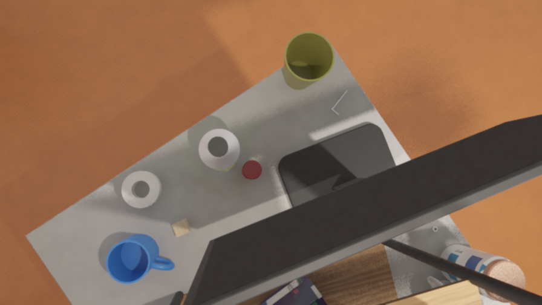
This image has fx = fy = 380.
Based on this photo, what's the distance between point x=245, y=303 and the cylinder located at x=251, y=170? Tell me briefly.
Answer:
0.26 meters
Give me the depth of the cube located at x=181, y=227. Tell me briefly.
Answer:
Looks like 0.68 meters.
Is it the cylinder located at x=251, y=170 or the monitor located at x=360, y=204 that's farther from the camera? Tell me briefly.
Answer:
It's the cylinder.
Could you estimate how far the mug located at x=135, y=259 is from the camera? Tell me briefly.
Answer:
Close to 0.69 meters.
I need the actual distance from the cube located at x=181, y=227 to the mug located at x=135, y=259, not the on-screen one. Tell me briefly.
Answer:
I get 0.10 meters.
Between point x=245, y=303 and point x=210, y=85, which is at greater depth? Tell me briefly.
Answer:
Point x=210, y=85, I'd say.
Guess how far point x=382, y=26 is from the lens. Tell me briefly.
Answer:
The camera is 1.62 meters from point x=382, y=26.
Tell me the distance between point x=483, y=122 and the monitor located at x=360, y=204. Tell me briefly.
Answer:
Roughly 1.49 meters.
